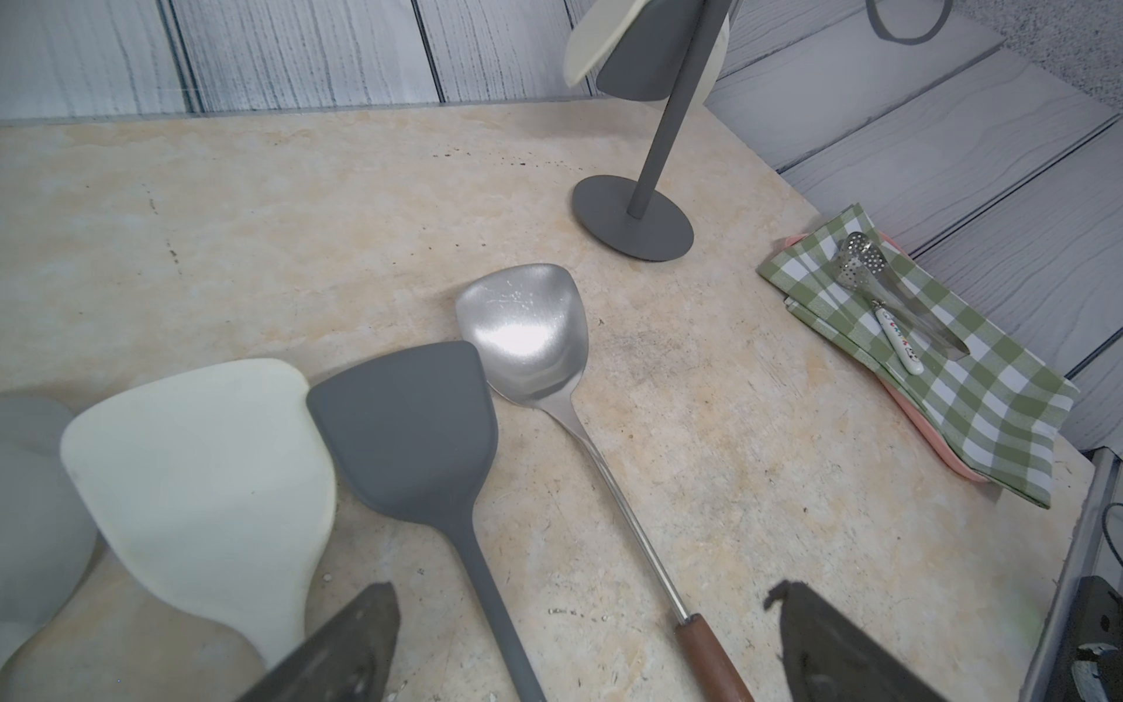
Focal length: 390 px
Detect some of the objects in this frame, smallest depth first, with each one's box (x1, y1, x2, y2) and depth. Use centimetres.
1. white spatula: [61, 359, 335, 667]; 17.9 cm
2. dark gray spatula: [307, 341, 545, 702]; 21.9 cm
3. pink tray: [783, 233, 990, 483]; 37.0 cm
4. green checkered cloth: [758, 205, 1078, 508]; 42.3 cm
5. metal tongs: [826, 232, 970, 361]; 44.3 cm
6. metal spatula: [828, 233, 924, 375]; 44.8 cm

